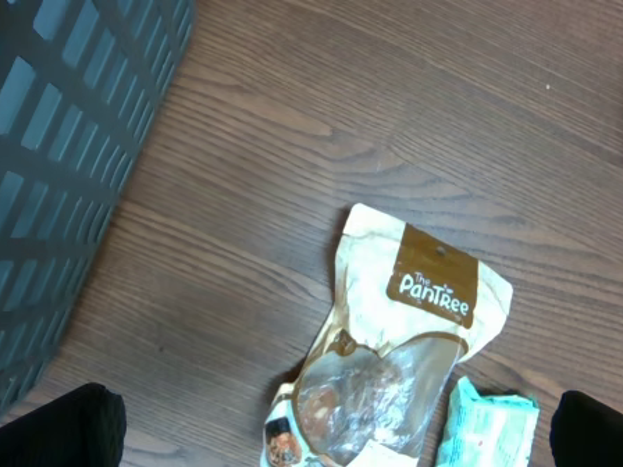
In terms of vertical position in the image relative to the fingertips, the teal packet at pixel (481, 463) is further down.
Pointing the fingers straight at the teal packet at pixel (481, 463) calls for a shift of 12 centimetres to the right and 24 centimetres down.
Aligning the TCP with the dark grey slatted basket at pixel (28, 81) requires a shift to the left.
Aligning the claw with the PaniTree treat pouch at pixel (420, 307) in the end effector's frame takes 6 centimetres to the right and 11 centimetres down.
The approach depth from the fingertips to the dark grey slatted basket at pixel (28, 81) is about 10 centimetres.
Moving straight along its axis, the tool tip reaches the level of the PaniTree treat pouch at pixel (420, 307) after 21 centimetres.
